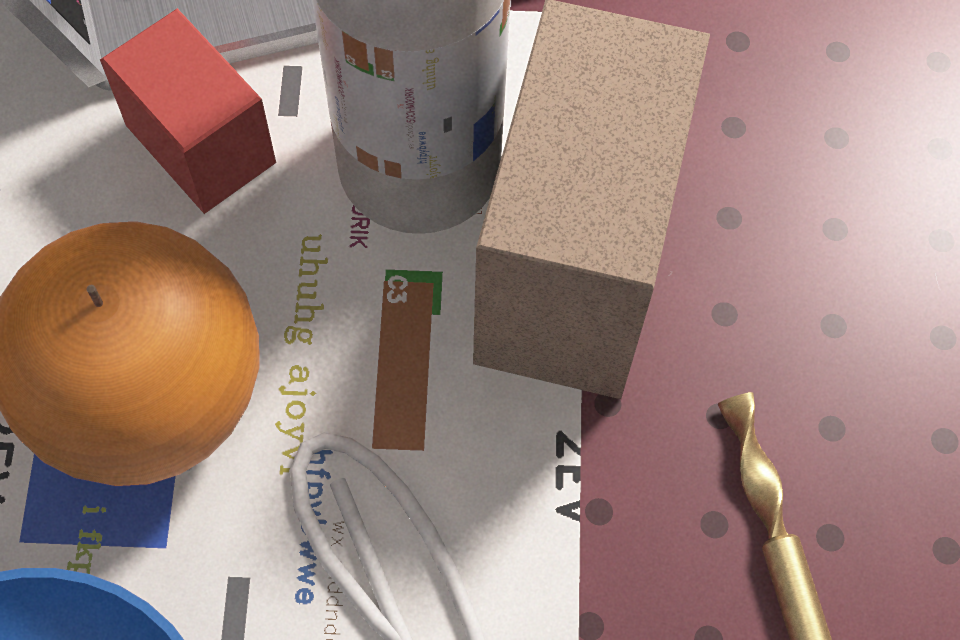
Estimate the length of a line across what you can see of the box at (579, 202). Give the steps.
Actual size ≈ 12.5 cm
Edges: (540, 379), (621, 15)
Size in pixels = √((621 − 540)² + (379 − 15)²) = 373 px
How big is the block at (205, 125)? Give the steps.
Actual size ≈ 6.4 cm
Edges: (129, 40), (252, 178)
Size in pixels = √((252 − 129)² + (178 − 40)²) = 185 px
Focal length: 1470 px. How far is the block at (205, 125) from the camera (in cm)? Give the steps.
Distance from the camera = focal length × actual size / size in pixels = 1470 × 6.4 / 185 = 50.9 cm
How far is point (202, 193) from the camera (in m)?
0.514
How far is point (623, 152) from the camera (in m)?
0.434
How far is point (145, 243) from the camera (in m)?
0.443
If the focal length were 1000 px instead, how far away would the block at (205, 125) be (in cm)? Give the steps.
Distance from the camera = focal length × actual size / size in pixels = 1000 × 6.4 / 185 = 34.6 cm
